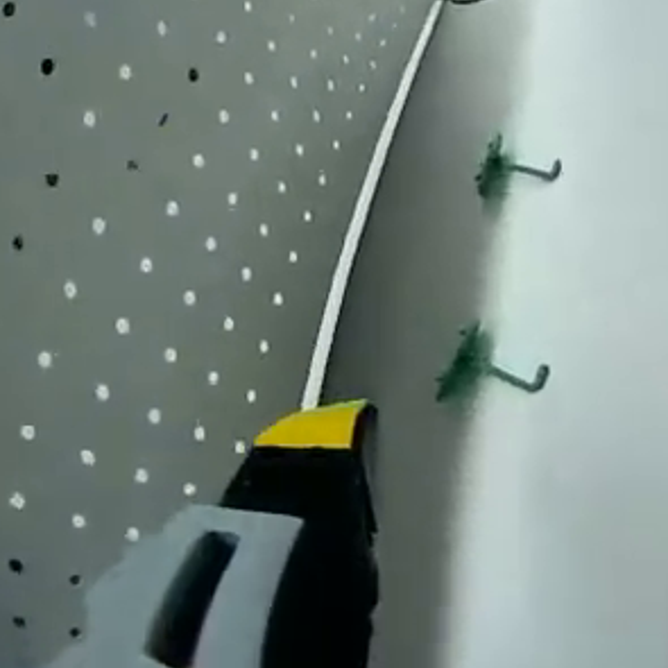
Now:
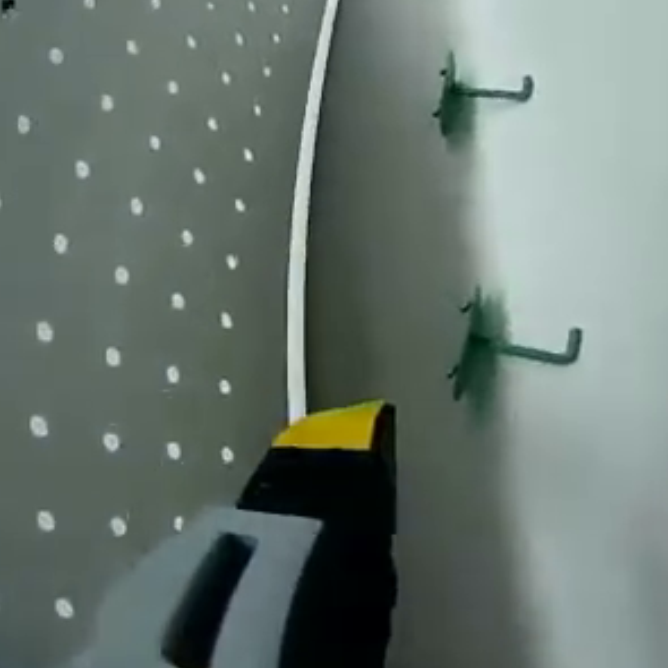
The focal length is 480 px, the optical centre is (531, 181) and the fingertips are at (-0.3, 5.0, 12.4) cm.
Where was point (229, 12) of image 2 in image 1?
[304, 58]
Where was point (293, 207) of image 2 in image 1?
[339, 257]
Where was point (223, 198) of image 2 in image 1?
[279, 246]
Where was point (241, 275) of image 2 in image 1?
[283, 311]
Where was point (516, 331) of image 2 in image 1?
[499, 357]
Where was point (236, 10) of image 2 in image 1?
[309, 57]
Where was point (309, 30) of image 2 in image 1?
[386, 88]
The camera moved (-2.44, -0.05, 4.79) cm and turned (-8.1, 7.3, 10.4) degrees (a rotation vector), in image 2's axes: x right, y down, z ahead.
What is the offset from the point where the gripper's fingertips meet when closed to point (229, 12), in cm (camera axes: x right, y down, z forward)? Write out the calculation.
In image 1: (304, 58)
Lens distortion: too large to triangulate
Depth by eye ~ 18.5 cm
Right of the camera ~ -14.3 cm
Down from the camera ~ -8.0 cm
Offset = (right, down, depth) - fingertips = (-14.3, -8.0, 18.5) - (-0.3, 5.0, 12.4) = (-14.0, -13.0, 6.1) cm
Is that point where the fingertips would close? no
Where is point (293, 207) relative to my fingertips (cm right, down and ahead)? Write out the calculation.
In image 1: (339, 257)
Lens distortion: too large to triangulate
Depth by eye ~ 22.0 cm
Right of the camera ~ -12.0 cm
Down from the camera ~ 1.3 cm
Offset = (right, down, depth) - fingertips = (-12.0, 1.3, 22.0) - (-0.3, 5.0, 12.4) = (-11.7, -3.7, 9.6) cm
Is that point where the fingertips would close? no
